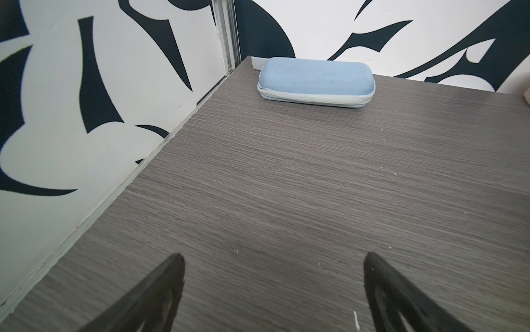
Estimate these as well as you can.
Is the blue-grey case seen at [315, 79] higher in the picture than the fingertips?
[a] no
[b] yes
b
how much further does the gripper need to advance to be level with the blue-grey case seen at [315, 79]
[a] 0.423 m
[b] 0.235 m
b
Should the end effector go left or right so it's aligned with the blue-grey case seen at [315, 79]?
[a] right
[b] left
a
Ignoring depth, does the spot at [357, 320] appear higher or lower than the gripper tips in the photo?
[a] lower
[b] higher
a
